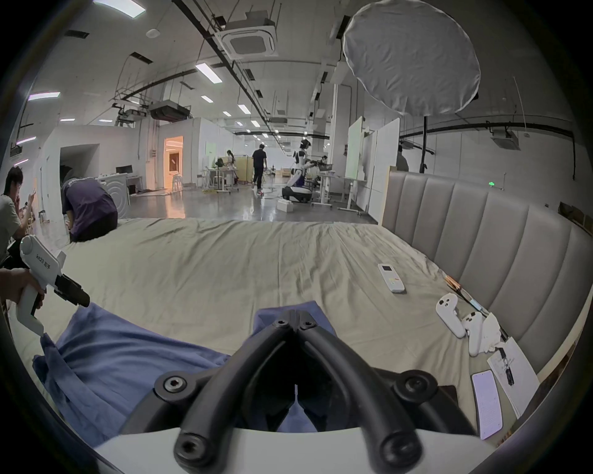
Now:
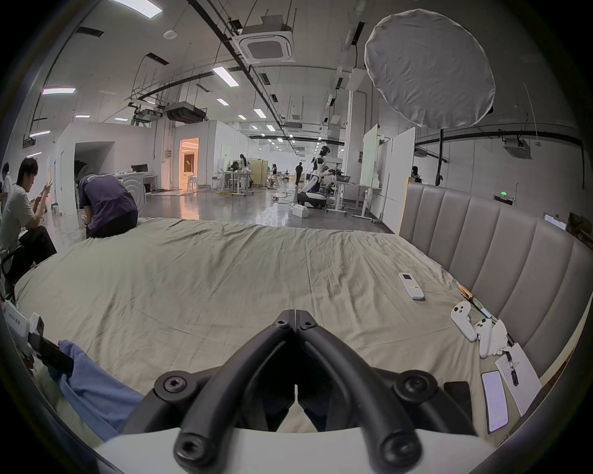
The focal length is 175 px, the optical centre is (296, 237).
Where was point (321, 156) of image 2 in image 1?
[302, 149]
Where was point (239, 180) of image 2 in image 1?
[224, 178]
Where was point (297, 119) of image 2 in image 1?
[282, 114]
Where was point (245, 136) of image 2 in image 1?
[230, 133]
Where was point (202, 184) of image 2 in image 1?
[187, 182]
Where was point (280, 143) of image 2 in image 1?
[265, 138]
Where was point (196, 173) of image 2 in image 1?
[181, 172]
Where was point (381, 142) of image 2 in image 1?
[366, 134]
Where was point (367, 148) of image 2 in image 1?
[352, 141]
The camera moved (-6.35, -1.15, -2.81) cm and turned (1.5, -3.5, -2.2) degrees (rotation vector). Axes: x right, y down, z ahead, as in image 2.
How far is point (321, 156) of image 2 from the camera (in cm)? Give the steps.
In image 1: (302, 149)
Lens distortion: too large to triangulate
Depth ≈ 385.2 cm
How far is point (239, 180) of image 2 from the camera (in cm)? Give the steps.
In image 1: (224, 178)
Lens distortion: too large to triangulate
Depth ≈ 588.3 cm
